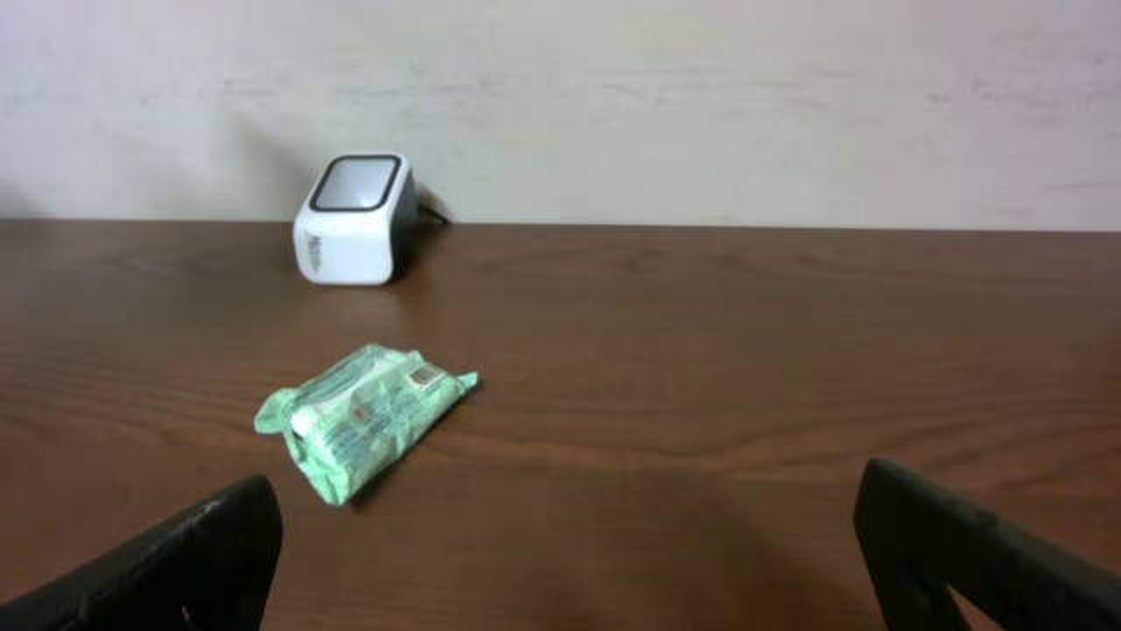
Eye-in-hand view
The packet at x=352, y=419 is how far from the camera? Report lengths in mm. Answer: I'd estimate 305 millimetres.
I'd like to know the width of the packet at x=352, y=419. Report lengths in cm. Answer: Looks like 6.4 centimetres.
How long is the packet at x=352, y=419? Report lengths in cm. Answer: About 9.6 centimetres, I think.
